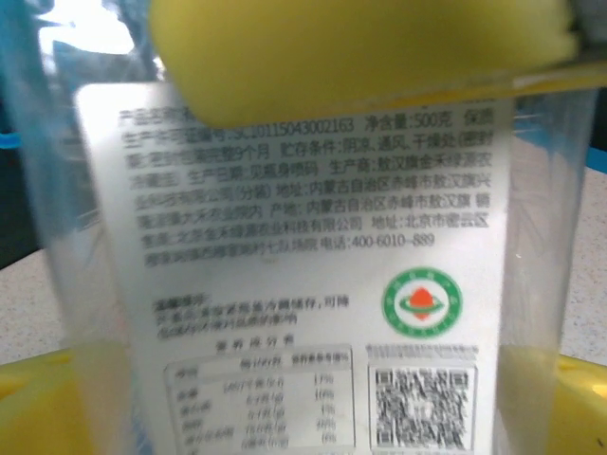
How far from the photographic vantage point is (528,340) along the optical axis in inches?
14.47

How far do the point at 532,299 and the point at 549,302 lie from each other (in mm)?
17

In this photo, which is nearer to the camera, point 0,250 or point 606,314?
point 606,314

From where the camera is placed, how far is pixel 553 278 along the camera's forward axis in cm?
40.9

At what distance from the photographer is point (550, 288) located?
1.316ft

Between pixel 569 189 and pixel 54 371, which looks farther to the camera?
pixel 569 189

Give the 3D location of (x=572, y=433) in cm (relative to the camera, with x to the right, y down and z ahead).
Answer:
(4.9, 3.8, 6.7)

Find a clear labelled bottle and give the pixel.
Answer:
(303, 238)

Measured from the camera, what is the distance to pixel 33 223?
20.01 inches

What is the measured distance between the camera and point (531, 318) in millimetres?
380

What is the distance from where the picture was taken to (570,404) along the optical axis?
0.221 ft

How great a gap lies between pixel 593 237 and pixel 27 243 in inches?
29.17

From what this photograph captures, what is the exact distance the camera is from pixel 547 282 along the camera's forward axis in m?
0.407

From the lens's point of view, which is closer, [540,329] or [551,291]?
[540,329]

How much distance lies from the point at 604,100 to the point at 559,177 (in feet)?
0.522

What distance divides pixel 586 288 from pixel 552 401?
411 mm

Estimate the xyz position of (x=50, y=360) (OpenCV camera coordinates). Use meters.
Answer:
(-0.055, 0.029, 0.080)

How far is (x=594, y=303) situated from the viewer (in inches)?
14.94
